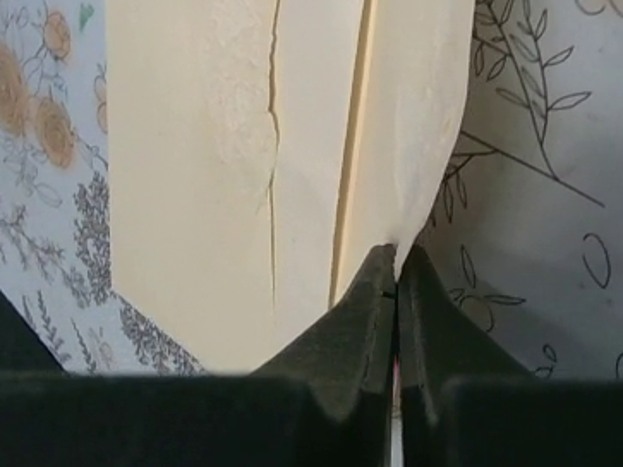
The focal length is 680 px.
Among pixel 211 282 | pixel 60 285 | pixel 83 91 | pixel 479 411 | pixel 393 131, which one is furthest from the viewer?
pixel 60 285

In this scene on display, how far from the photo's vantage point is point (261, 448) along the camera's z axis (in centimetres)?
3.3

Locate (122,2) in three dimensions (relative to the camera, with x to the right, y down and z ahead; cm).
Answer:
(-5.8, -7.2, 21.2)

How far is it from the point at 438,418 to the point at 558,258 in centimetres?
9.9

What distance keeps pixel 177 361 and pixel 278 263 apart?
0.271 feet

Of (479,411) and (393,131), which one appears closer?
(479,411)

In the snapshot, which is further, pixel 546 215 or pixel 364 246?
pixel 364 246

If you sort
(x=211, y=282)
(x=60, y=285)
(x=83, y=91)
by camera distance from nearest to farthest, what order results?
(x=211, y=282) < (x=83, y=91) < (x=60, y=285)

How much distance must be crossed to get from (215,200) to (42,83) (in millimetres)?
109

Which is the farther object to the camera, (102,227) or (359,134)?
(102,227)

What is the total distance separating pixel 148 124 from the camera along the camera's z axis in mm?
220

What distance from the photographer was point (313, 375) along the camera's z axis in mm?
82

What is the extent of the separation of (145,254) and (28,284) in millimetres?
115

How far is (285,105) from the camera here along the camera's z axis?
17.1 centimetres

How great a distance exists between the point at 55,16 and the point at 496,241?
185mm

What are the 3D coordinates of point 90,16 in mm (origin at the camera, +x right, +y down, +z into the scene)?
(-73, -73, 230)

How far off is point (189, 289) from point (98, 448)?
0.198 meters

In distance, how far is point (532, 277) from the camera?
13.6 cm

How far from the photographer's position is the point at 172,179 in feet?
0.716

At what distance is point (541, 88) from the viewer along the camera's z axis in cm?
12.2

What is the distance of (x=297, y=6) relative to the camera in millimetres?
158

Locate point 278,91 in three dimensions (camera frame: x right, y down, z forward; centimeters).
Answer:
(-0.8, -3.6, 17.1)

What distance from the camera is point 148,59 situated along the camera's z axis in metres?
0.210
